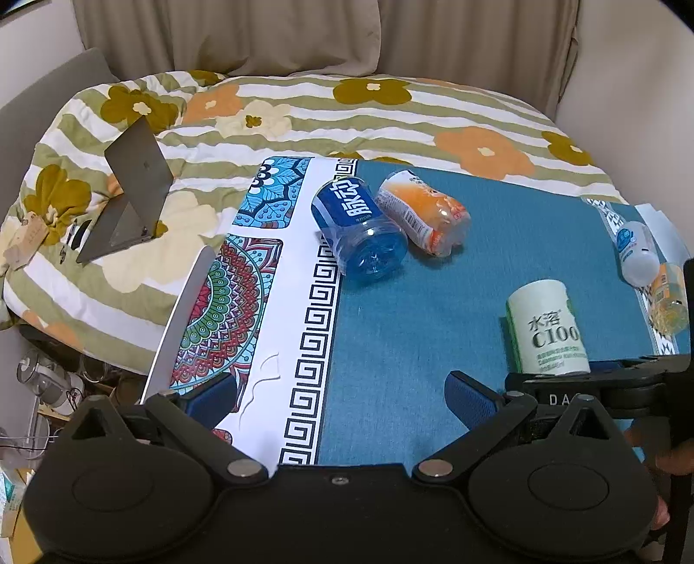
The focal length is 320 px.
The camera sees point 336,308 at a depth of 28.8 centimetres.
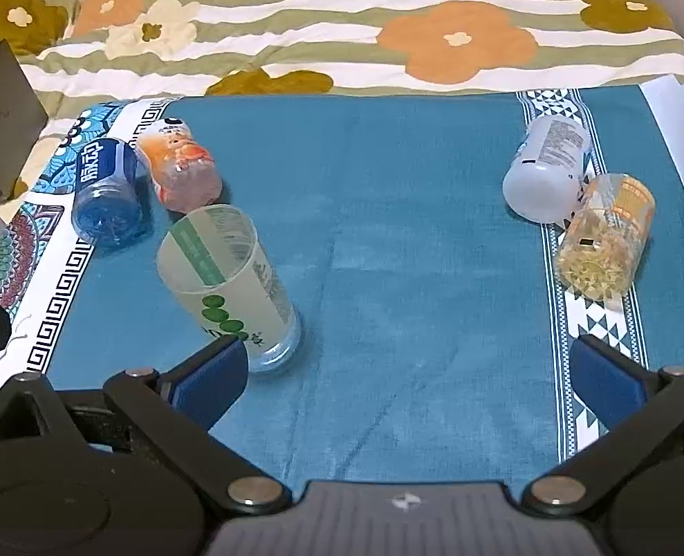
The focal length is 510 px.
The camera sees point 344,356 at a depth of 35.7 centimetres.
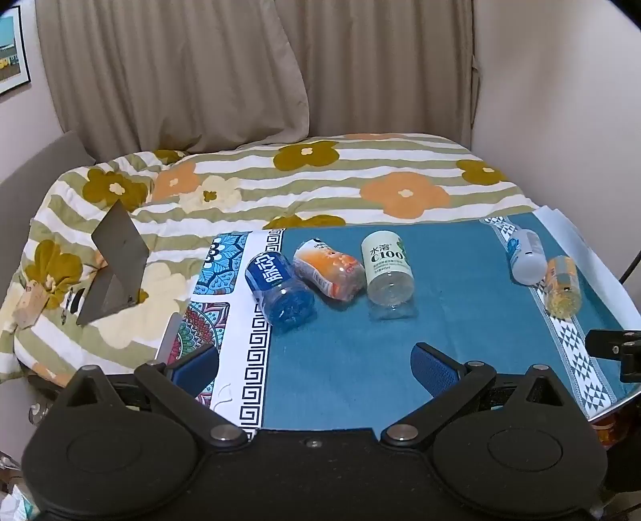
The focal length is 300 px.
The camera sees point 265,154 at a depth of 118.7 centimetres.
